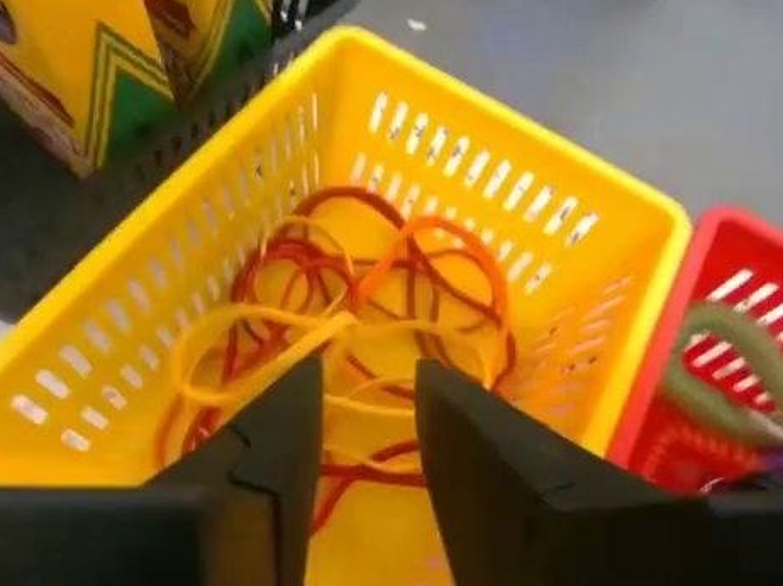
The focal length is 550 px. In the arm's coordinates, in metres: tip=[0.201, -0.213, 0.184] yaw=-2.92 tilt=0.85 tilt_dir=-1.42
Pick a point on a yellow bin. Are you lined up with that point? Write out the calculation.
Yellow bin: at (216, 307)
Going straight down, the gripper lands at: (347, 441)
Gap right in the picture ≈ -0.042 m
Gap up in the picture ≈ 0.038 m
Picture right, in the arm's axes = (cos(yaw), sin(yaw)) = (cos(-2.92), sin(-2.92)) = (-0.976, -0.220)
Picture up, in the arm's axes = (-sin(yaw), cos(yaw)) = (0.220, -0.976)
Move = gap right * picture right + gap up * picture up = -0.042 * (-0.976, -0.220) + 0.038 * (0.220, -0.976) = (0.049, -0.028) m
New position = tip + move = (0.201, -0.213) + (0.049, -0.028) = (0.250, -0.241) m
Length of the move = sqrt(0.049^2 + (-0.028)^2) = 0.056 m
Lined up (within 0.02 m)? 0.056 >= 0.02, so no
